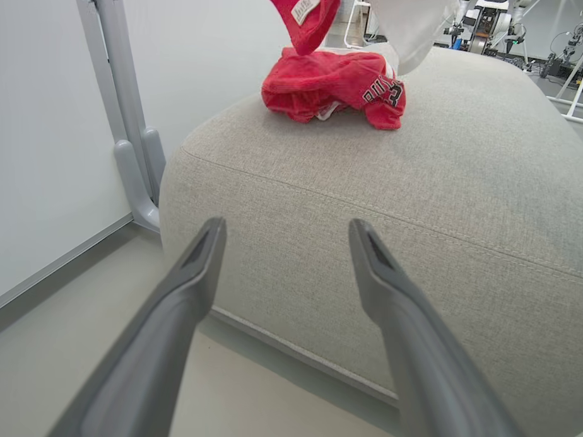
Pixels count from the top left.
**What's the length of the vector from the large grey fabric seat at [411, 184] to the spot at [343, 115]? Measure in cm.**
Approximately 14.7cm

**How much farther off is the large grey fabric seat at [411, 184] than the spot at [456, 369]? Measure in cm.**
Approximately 24.6cm

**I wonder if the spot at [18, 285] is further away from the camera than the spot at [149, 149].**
No

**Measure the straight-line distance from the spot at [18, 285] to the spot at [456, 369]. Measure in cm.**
Approximately 67.4cm

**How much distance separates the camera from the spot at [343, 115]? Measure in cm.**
Approximately 40.4cm

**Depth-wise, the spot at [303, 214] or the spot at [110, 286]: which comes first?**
The spot at [303, 214]

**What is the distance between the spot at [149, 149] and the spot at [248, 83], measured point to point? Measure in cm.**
Approximately 40.9cm

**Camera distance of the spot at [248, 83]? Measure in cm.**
Approximately 92.0cm

